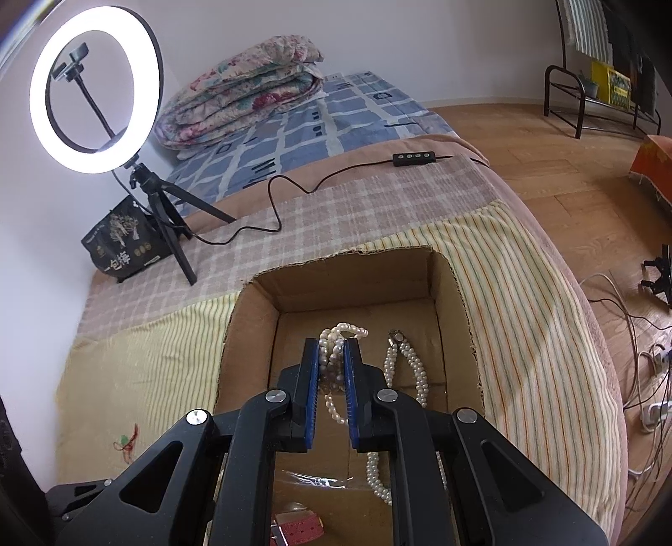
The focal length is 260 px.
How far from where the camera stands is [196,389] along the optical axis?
244 millimetres

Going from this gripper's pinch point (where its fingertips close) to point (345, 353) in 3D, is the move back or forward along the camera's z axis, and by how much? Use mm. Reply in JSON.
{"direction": "back", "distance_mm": 20}

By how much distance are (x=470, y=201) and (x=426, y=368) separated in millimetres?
215

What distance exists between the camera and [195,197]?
1.177ft

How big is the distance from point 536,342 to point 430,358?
0.10 metres

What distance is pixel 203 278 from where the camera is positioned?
353 millimetres

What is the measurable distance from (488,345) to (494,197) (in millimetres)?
193

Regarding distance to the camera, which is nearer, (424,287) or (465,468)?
(465,468)

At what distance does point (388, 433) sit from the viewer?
0.215 feet

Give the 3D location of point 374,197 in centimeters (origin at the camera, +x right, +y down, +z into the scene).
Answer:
(6.0, -11.0, 33.5)

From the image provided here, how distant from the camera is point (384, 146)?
16.25 inches

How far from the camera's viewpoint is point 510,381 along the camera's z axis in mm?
157

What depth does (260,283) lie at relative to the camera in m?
0.23

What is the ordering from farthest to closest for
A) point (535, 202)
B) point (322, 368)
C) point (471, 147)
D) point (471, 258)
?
point (535, 202) > point (471, 147) > point (471, 258) > point (322, 368)

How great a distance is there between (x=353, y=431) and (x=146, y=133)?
14.06 inches

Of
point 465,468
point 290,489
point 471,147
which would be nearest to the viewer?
point 465,468

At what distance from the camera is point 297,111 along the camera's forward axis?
2.595ft

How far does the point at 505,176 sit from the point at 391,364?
0.92 metres

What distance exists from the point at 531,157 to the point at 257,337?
3.946 feet

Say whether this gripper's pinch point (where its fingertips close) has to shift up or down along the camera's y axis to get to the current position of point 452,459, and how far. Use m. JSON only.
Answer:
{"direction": "down", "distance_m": 0.016}

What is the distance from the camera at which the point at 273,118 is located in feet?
2.73

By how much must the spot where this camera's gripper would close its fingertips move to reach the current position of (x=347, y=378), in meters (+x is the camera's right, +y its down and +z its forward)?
(0.005, 0.001, -0.036)

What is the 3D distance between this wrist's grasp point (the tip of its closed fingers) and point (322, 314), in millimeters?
115

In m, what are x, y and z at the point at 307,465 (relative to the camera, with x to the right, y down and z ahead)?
(-0.019, 0.150, 0.167)

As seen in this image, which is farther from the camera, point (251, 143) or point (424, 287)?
point (251, 143)

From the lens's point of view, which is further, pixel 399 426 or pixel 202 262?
pixel 202 262

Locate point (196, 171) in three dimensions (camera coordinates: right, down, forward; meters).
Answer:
(-0.459, -0.367, 0.742)
